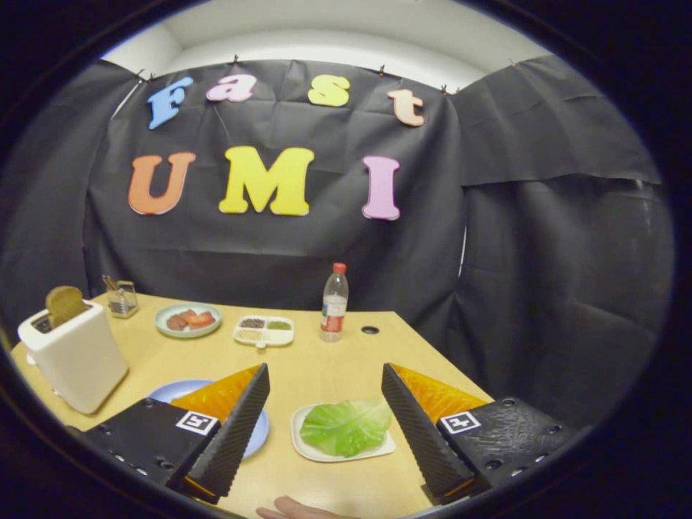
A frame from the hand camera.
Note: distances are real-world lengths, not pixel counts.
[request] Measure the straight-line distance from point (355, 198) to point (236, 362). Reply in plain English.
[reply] Best guess: 77.6 cm.
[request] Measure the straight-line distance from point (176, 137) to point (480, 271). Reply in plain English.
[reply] Best guess: 151.1 cm.
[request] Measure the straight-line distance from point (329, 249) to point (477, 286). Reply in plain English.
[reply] Best guess: 65.8 cm.
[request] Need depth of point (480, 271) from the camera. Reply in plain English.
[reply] 87.8 cm from the camera.
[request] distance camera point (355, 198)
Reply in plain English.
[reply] About 90.3 cm.
